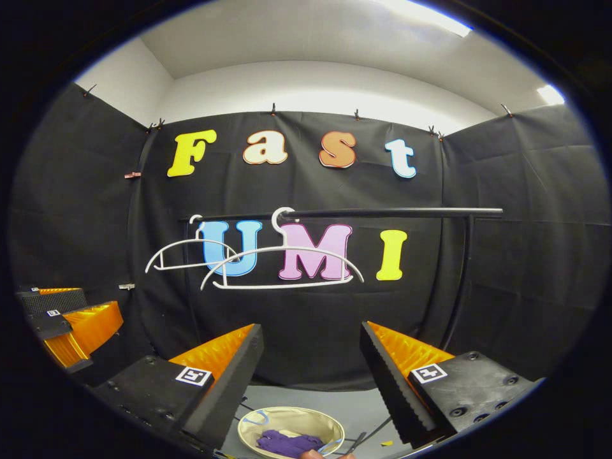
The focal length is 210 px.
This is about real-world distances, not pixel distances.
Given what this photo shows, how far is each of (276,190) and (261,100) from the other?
766 millimetres

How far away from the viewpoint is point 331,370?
3.039ft

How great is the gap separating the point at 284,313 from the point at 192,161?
3.347 ft

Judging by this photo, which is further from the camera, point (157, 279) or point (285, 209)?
point (157, 279)

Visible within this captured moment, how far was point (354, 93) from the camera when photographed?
1154 millimetres

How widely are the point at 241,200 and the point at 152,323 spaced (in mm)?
1001

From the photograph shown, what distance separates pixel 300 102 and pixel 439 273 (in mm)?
1464

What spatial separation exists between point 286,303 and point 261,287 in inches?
22.00

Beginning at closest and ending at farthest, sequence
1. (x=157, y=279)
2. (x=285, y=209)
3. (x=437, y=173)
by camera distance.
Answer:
(x=285, y=209) → (x=157, y=279) → (x=437, y=173)

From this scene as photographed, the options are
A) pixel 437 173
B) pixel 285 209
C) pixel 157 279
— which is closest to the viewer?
pixel 285 209

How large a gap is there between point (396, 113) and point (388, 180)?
2.235ft

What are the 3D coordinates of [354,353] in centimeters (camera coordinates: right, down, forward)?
(27.4, 79.7, 93.1)

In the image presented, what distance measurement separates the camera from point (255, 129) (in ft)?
3.201

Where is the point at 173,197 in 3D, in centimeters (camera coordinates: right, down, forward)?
(-70.5, -19.8, 90.1)

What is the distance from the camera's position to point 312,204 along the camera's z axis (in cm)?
96.6

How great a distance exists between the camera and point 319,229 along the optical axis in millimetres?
941

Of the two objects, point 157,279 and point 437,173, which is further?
point 437,173

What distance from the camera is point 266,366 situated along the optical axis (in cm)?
90.3

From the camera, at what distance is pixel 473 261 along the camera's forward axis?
778 millimetres

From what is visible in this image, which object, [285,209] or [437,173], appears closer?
[285,209]

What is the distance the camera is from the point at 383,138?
105.1 centimetres

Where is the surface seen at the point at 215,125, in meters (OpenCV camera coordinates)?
(-0.528, -0.683, 0.951)

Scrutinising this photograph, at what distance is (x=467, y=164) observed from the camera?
2.915ft
